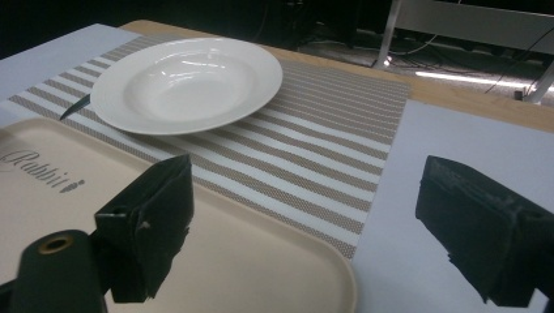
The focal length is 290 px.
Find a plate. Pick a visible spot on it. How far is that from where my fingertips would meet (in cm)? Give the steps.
Where the fingertips would meet: at (299, 172), depth ≈ 11.2 cm
Plate: at (186, 86), depth ≈ 36.4 cm
Ahead = object depth − fingertip depth = 36.4 − 11.2 = 25.2 cm
Right of the fingertips ≈ -12.5 cm
Down from the fingertips ≈ -9.6 cm
Total distance = √(ahead² + right² + down²) = √(25.2² + (-12.5)² + (-9.6)²) = 29.7 cm
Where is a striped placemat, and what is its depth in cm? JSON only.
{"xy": [293, 161], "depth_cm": 27.7}
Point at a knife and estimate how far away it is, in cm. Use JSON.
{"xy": [73, 110], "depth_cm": 33.9}
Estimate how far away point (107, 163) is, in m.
0.272
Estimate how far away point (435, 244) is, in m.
0.213
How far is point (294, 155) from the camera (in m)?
0.282
